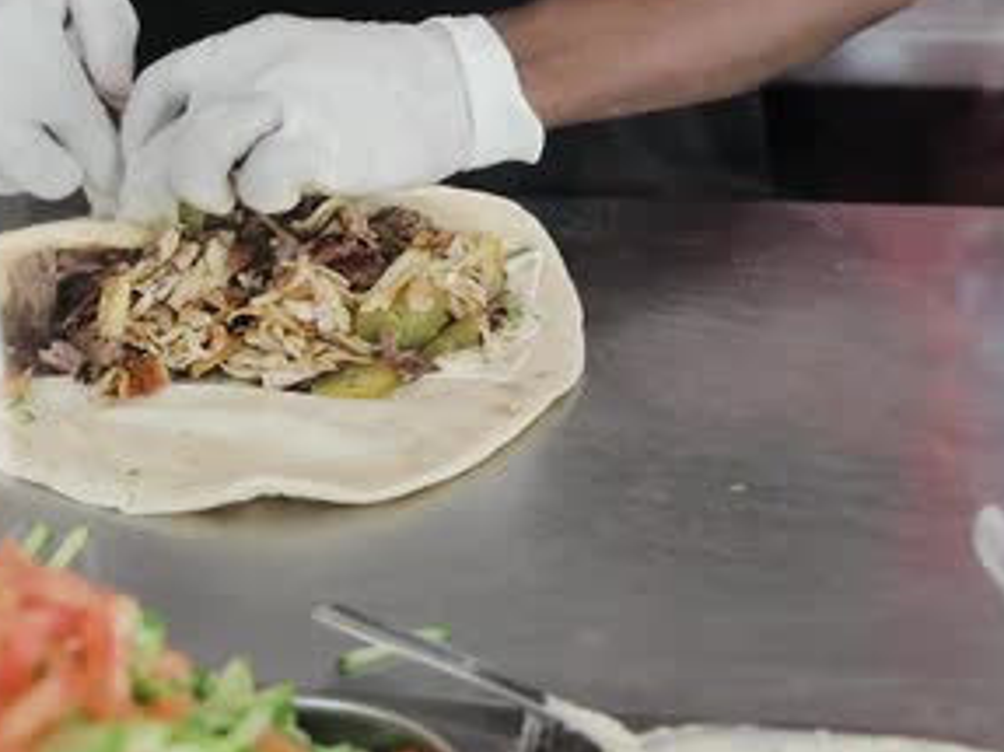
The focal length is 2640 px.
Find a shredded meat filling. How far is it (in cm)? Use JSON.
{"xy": [253, 302], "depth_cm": 115.8}
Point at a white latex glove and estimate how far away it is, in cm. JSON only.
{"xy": [323, 113], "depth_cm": 110.6}
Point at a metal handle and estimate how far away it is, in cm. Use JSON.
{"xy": [435, 659], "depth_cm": 94.4}
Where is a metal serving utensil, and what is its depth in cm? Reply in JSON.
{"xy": [491, 683], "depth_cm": 93.5}
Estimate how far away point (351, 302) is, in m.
1.181
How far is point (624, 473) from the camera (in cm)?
112.1
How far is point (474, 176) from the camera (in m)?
1.184
